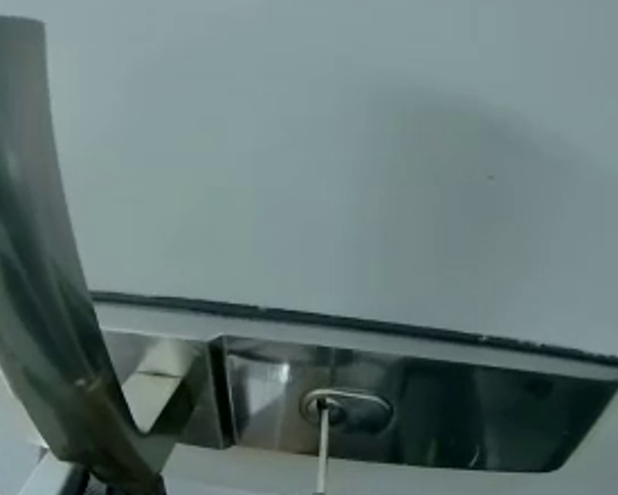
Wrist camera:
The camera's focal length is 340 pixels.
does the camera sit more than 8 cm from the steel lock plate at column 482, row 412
Yes.

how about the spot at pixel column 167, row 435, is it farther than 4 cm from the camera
Yes.

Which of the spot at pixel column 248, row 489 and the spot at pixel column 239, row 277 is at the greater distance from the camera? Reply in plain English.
The more distant is the spot at pixel column 248, row 489.

